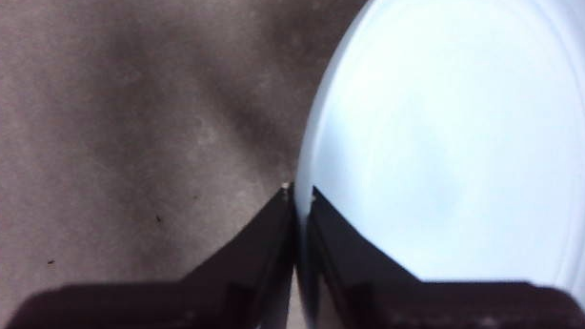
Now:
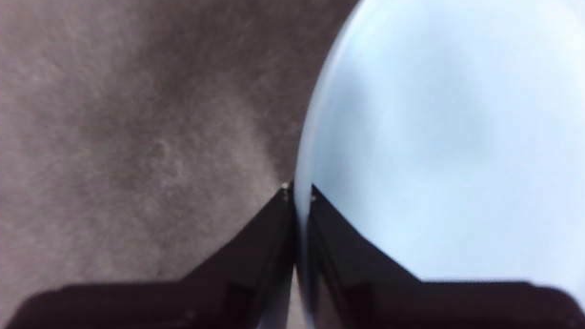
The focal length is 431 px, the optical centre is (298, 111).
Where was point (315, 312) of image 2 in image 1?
on the gripper
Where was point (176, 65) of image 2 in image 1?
[210, 72]
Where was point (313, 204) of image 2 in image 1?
on the gripper
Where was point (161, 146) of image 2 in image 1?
[199, 120]
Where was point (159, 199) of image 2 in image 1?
[196, 153]
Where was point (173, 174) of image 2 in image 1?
[206, 138]
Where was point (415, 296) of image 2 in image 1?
on the gripper
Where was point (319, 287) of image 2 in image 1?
on the gripper
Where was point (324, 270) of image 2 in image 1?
on the gripper
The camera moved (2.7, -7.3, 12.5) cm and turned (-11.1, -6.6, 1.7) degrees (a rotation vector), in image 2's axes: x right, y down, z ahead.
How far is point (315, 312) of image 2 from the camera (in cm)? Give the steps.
Same point in image 1: it moves with the camera, so can't triangulate
Depth ~ 10.3 cm
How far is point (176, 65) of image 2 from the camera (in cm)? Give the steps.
Same point in image 1: (210, 72)
Lens distortion: small
Corrected for the turn = (210, 72) rotated by (11.1, 6.6, -1.7) degrees = (256, -11)
Shift in x = 256 - 176 = 80 px
Pixels from centre = 256 - 298 = -42 px
Depth = (focal length * move right - pixels from centre * move ahead) / shift = (431 * 2.7 - (-42) * 12.5) / 80 = (1163.7 - (-525)) / 80 = 1688.7 / 80 = 21.1 cm
